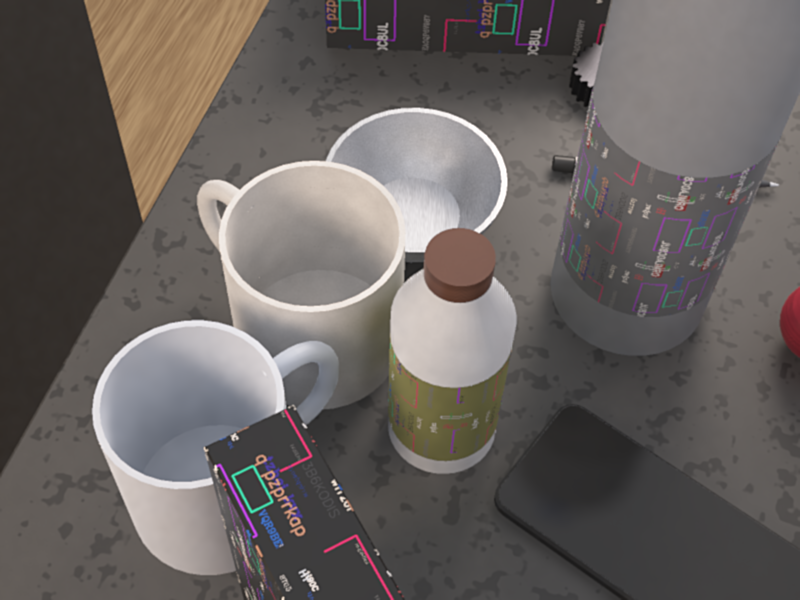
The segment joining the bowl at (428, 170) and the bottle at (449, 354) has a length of 21.8 cm.
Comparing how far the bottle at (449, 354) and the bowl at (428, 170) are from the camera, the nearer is the bottle.
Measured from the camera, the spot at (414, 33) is 76.7 cm away.
